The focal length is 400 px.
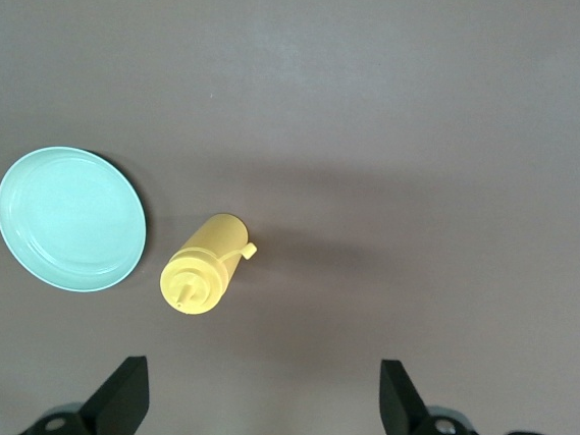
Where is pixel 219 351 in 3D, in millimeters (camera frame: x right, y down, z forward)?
(-106, 203, 591)

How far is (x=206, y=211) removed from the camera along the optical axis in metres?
0.532

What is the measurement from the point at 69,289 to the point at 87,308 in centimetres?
4.8

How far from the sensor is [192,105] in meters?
0.497

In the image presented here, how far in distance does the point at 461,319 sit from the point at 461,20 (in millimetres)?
391

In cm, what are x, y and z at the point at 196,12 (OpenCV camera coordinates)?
(-11.1, -24.2, 46.8)

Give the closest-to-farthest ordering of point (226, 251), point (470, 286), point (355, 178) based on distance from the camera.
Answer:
point (226, 251) < point (355, 178) < point (470, 286)

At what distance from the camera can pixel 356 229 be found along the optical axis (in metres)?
0.528

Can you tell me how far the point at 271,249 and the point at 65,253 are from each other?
0.953ft

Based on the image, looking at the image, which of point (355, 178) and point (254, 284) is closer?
point (355, 178)

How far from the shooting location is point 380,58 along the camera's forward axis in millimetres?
471

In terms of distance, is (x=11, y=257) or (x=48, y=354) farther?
(x=48, y=354)

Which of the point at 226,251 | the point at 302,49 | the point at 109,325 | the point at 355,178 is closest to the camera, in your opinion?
the point at 226,251

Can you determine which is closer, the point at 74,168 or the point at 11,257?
the point at 74,168

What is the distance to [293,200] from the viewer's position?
0.522 meters

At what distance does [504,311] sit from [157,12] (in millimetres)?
601

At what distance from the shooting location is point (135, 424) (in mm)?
135

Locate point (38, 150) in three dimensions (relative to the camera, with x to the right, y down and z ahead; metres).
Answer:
(-0.316, -0.084, 0.495)

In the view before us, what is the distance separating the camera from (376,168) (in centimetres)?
50.5

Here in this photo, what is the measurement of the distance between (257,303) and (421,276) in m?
0.233

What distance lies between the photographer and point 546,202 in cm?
50.6

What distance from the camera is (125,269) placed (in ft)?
1.768

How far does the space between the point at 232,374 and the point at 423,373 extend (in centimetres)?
28.9
